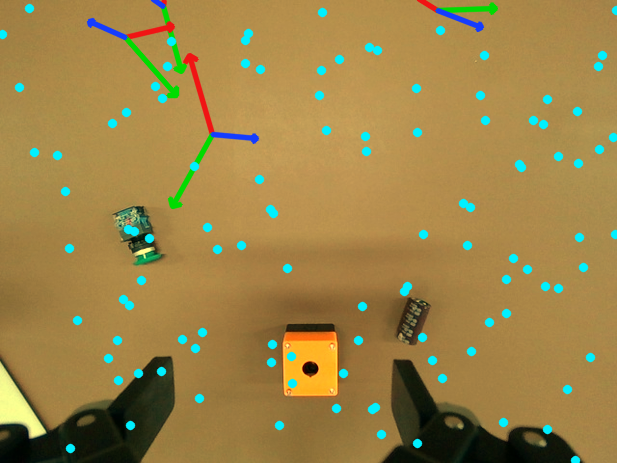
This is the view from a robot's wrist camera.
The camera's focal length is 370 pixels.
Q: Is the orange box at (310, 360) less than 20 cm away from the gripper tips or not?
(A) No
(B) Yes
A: (A)
